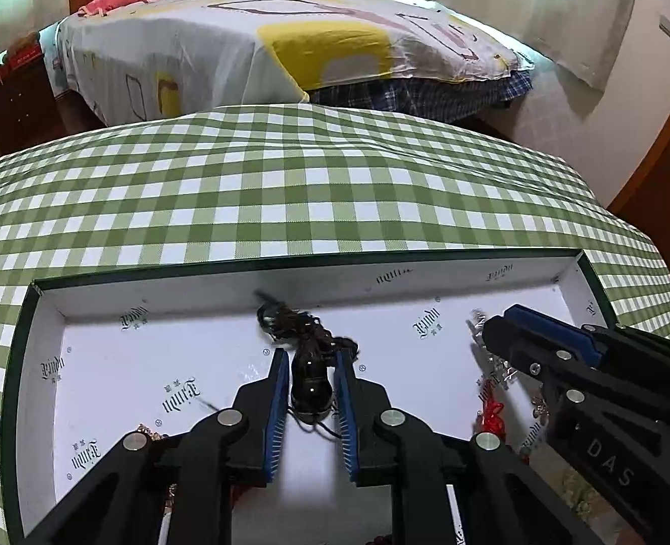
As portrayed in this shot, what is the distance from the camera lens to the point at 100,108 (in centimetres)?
71.5

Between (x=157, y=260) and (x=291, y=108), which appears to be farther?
(x=291, y=108)

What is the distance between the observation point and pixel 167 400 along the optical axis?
112 millimetres

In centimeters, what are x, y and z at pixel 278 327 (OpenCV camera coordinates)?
(-2.5, 2.4, 13.3)

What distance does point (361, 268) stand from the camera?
0.137 m

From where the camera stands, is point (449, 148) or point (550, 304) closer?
point (550, 304)

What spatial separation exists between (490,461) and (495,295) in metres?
0.135

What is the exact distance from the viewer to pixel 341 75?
341 millimetres

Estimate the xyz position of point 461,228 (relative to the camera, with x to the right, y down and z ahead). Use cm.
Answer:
(8.9, -3.1, 20.5)

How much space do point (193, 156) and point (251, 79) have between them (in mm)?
134

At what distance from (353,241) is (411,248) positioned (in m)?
0.036

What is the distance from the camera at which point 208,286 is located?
0.124 metres

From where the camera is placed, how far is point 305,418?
118 mm

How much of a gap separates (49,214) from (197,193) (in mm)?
128

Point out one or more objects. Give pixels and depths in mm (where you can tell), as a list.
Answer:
- checked table [262, 184]: 194 mm
- bed [312, 43]: 283 mm
- box [587, 280]
- braided cord [297, 322]
- dark pendant [310, 385]: 114 mm

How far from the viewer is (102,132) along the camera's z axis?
0.255 m

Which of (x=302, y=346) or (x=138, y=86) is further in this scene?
(x=138, y=86)

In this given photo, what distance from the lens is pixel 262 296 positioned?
0.137m
